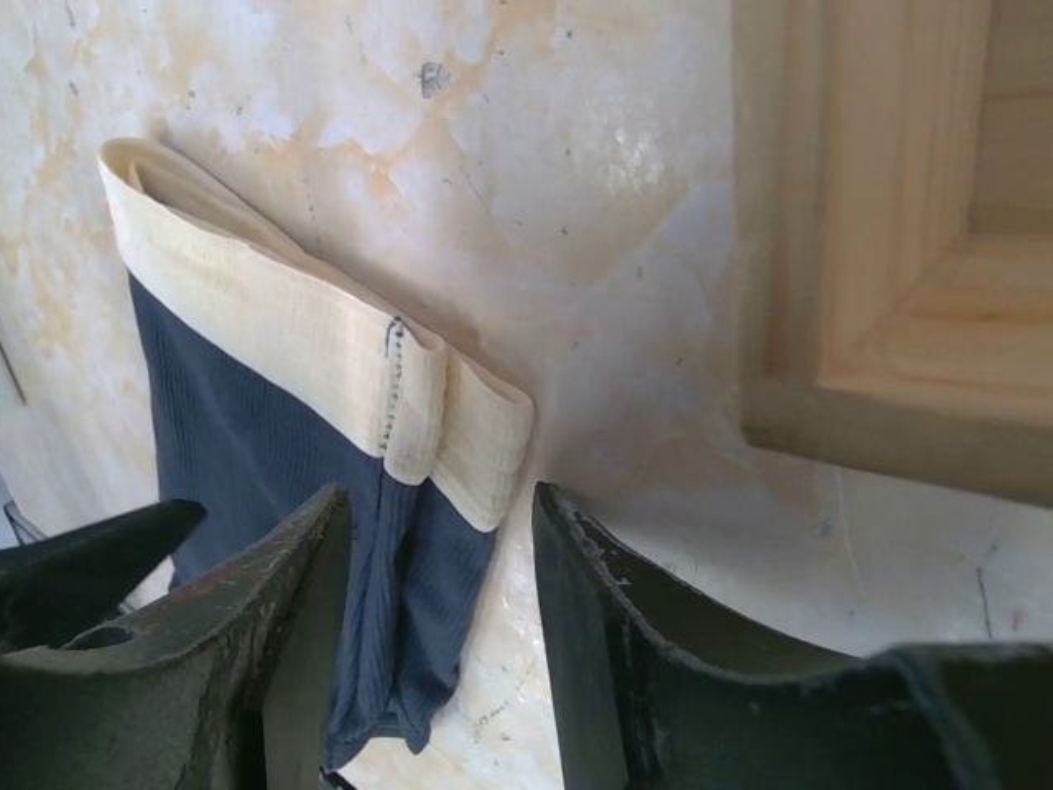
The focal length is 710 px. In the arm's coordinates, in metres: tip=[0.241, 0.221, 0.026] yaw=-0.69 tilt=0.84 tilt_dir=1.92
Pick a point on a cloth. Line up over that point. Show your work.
Cloth: pixel (315, 394)
Spot straight below the gripper: (471, 481)
Gap right in the picture ≈ -0.045 m
Gap up in the picture ≈ 0.009 m
Picture right, in the arm's axes = (cos(yaw), sin(yaw)) = (cos(-0.69), sin(-0.69)) = (0.771, -0.637)
Picture up, in the arm's axes = (-sin(yaw), cos(yaw)) = (0.637, 0.771)
Move = gap right * picture right + gap up * picture up = -0.045 * (0.771, -0.637) + 0.009 * (0.637, 0.771) = (-0.029, 0.036) m
Target = tip + move = (0.241, 0.221) + (-0.029, 0.036) = (0.212, 0.257) m
Length of the move = sqrt((-0.029)^2 + 0.036^2) = 0.046 m
Lined up before the move (within 0.02 m)? 0.046 >= 0.02, so no
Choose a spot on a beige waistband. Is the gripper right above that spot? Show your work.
Beige waistband: pixel (290, 316)
Spot straight below the gripper: (471, 481)
Gap right in the picture ≈ -0.051 m
Gap up in the picture ≈ 0.027 m
Picture right, in the arm's axes = (cos(yaw), sin(yaw)) = (cos(-0.69), sin(-0.69)) = (0.771, -0.637)
Picture up, in the arm's axes = (-sin(yaw), cos(yaw)) = (0.637, 0.771)
Move = gap right * picture right + gap up * picture up = -0.051 * (0.771, -0.637) + 0.027 * (0.637, 0.771) = (-0.022, 0.053) m
Target = tip + move = (0.241, 0.221) + (-0.022, 0.053) = (0.219, 0.274) m
Length of the move = sqrt((-0.022)^2 + 0.053^2) = 0.057 m
Lined up (within 0.02 m)? 0.057 >= 0.02, so no
